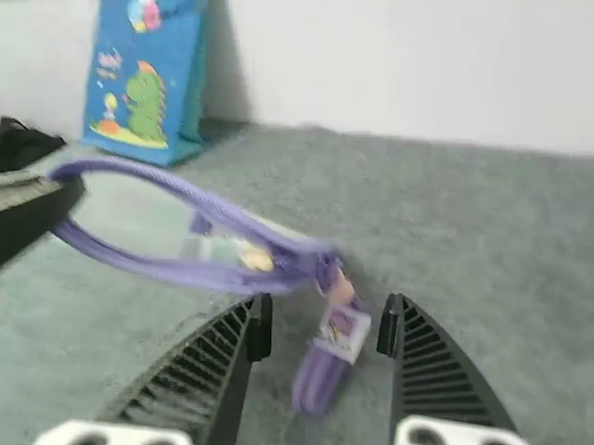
> How far does the camera sit from the bright blue cardboard box located at (149,78), in inches? Reply in plain English.
The estimated depth of the bright blue cardboard box located at (149,78) from the camera is 22.0 inches.
> Determine the distance from the surface at (242,330) to the bright blue cardboard box located at (149,78). I need it in inches. Reply in plain English.
Measured point to point, the surface at (242,330) and the bright blue cardboard box located at (149,78) are 21.0 inches apart.
> Range to the surface at (7,90), in inches? Reply in plain English.
Along the camera's viewing axis, the surface at (7,90) is 39.8 inches out.
> Depth of the surface at (420,398) from the viewer, in inches? Reply in plain English.
The surface at (420,398) appears at a camera distance of 3.3 inches.
